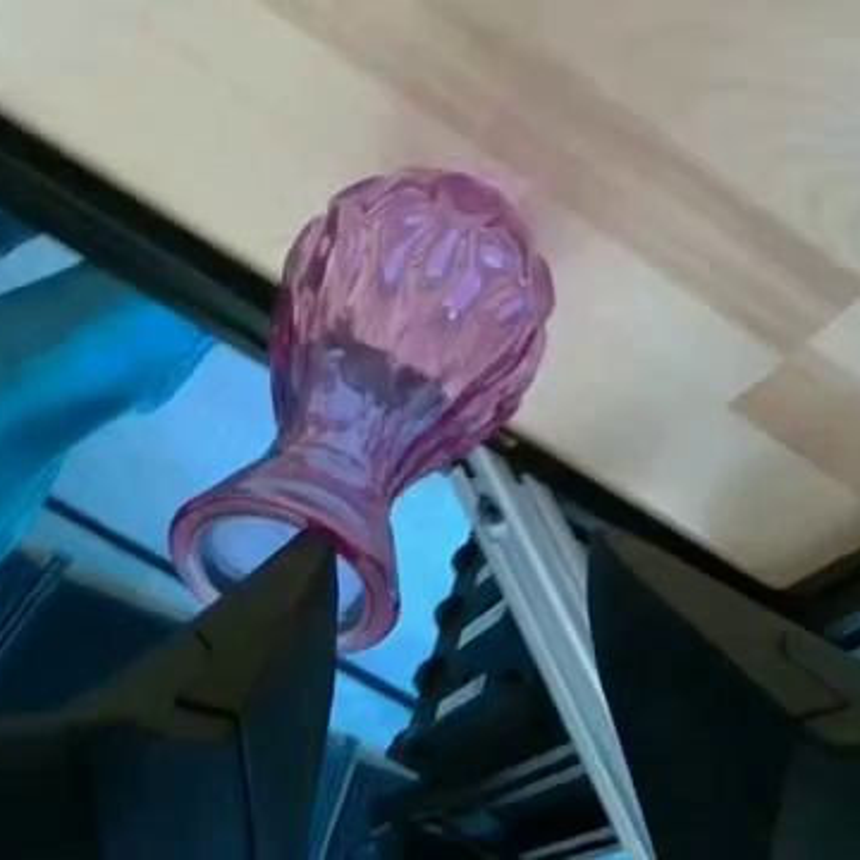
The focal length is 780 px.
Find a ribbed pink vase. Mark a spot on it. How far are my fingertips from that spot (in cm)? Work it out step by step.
Where the fingertips would meet: pixel (476, 560), depth ≈ 10.9 cm
Ribbed pink vase: pixel (416, 283), depth ≈ 13.7 cm
Forward = object depth − fingertip depth = 13.7 − 10.9 = 2.8 cm
Right of the fingertips ≈ -0.8 cm
Down from the fingertips ≈ -4.4 cm
Straight-line distance = √(forward² + right² + down²) = √(2.8² + (-0.8)² + (-4.4)²) = 5.3 cm
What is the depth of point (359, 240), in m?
0.141
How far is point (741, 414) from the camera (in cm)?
20.3
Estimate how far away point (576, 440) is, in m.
0.225
